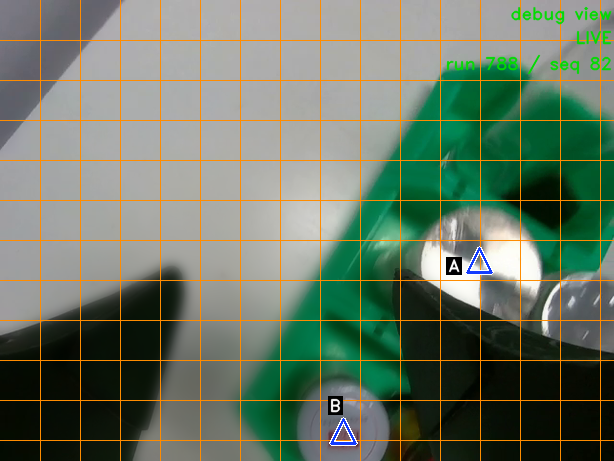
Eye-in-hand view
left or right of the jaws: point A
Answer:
Right
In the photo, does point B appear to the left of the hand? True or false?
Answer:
False
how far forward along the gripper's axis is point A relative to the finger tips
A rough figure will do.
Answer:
4 cm
